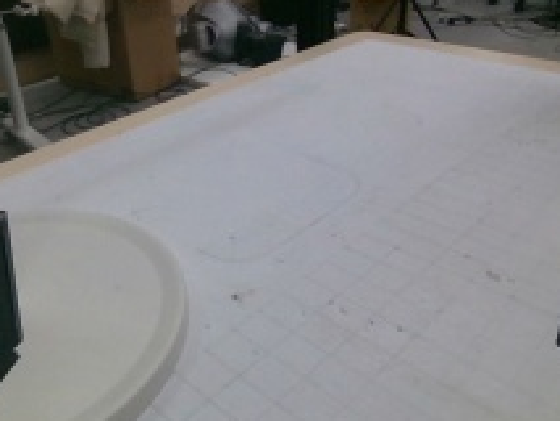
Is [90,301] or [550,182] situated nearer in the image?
[90,301]

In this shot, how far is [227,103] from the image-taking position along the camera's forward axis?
575 mm

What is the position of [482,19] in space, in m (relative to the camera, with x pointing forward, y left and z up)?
(3.472, -1.193, 1.133)

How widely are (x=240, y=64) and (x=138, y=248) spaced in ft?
7.95

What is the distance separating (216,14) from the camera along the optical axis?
8.579 ft

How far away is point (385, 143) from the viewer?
0.48 meters

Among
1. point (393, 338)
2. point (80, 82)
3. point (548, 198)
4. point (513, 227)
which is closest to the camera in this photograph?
point (393, 338)

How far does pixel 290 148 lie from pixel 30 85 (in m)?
2.46

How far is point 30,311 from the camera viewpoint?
0.925 feet

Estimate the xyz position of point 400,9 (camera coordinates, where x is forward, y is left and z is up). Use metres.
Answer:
(2.498, -0.517, 0.870)

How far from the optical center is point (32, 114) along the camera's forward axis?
7.397 feet

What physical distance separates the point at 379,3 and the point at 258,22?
577mm

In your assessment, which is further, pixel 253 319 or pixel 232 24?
pixel 232 24

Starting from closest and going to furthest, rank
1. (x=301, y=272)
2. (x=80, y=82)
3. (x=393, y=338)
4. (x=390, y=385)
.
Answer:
(x=390, y=385) → (x=393, y=338) → (x=301, y=272) → (x=80, y=82)

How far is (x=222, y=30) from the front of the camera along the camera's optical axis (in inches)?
102.50

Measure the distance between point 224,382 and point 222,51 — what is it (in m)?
2.54

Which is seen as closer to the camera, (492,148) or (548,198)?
(548,198)

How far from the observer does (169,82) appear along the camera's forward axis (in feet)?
8.11

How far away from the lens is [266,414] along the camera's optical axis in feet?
0.80

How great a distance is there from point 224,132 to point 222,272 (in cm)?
20.6

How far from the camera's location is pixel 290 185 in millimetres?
420

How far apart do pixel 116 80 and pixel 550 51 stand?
2.10 meters

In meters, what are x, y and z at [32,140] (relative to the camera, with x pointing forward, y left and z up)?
(1.888, 0.851, 0.240)
